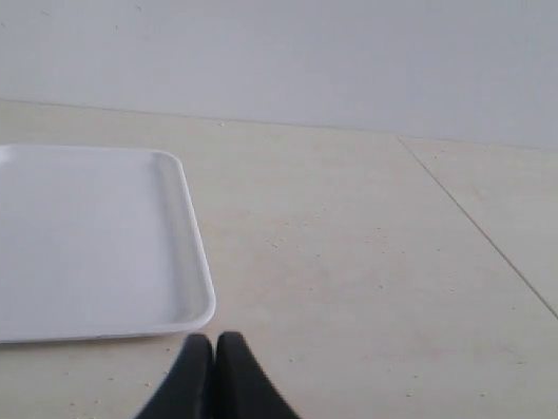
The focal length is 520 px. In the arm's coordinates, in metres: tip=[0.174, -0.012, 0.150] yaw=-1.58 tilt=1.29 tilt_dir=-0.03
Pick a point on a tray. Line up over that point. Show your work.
Tray: at (69, 243)
Going straight down, the gripper lands: below the picture
Gap right in the picture ≈ -0.103 m
Gap up in the picture ≈ 0.270 m
Picture right, in the arm's axes = (cos(yaw), sin(yaw)) = (cos(-1.58), sin(-1.58)) = (-0.009, -1.000)
Picture up, in the arm's axes = (-sin(yaw), cos(yaw)) = (1.000, -0.009)
Move = gap right × picture right + gap up × picture up = -0.103 × (-0.009, -1.000) + 0.270 × (1.000, -0.009) = (0.271, 0.101) m
New position = tip + move = (0.174, -0.012) + (0.271, 0.101) = (0.445, 0.089) m
Length of the move = √(0.271² + 0.101²) = 0.289 m
Lined up before moving (within 0.02 m)? 0.289 ≥ 0.02, so no
